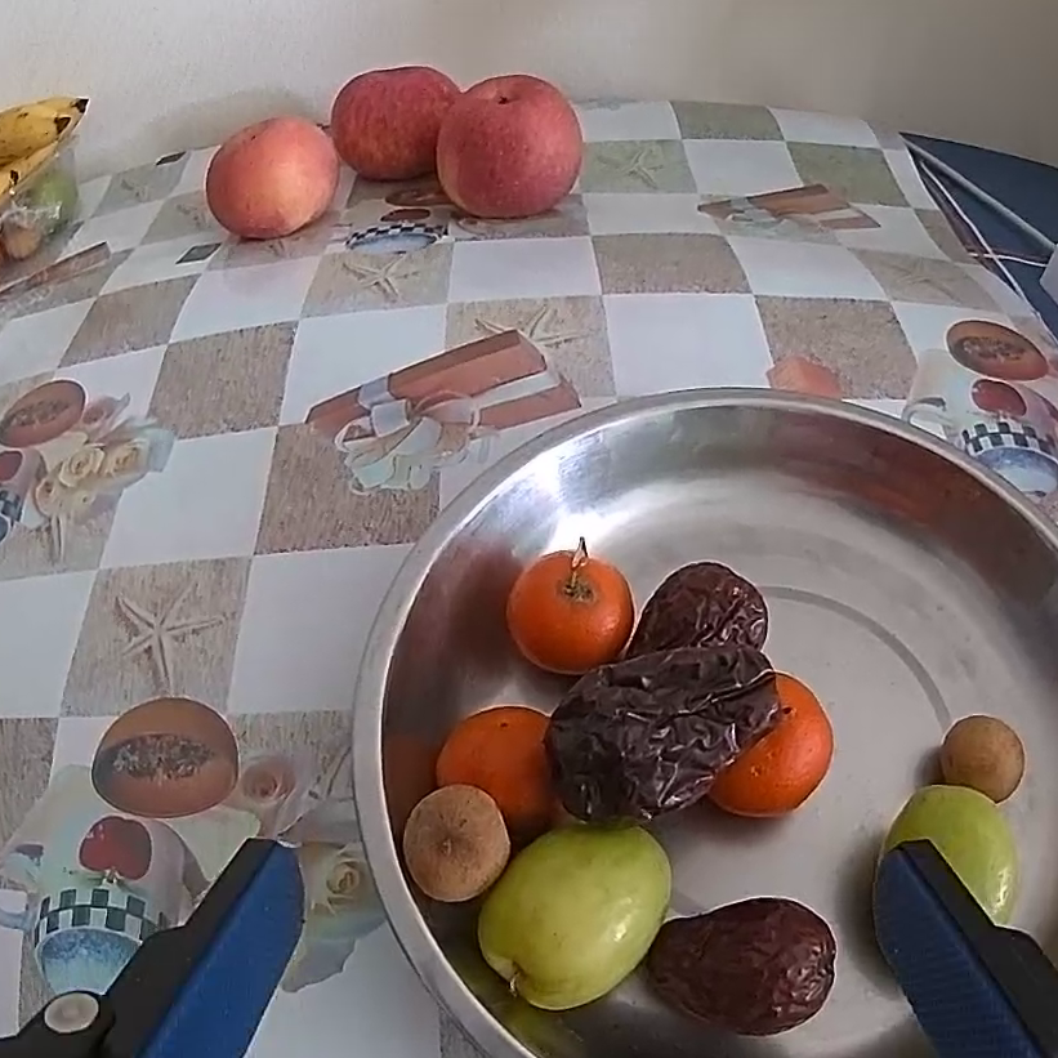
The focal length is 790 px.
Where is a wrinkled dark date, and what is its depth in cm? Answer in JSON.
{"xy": [639, 740], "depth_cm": 16.4}
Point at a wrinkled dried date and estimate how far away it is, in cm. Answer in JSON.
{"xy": [754, 967], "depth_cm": 16.3}
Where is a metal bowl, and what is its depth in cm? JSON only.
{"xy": [925, 601], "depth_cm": 24.5}
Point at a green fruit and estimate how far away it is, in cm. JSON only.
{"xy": [575, 909], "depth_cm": 16.2}
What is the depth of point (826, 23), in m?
0.390
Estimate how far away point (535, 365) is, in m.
0.292
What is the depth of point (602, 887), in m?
0.165
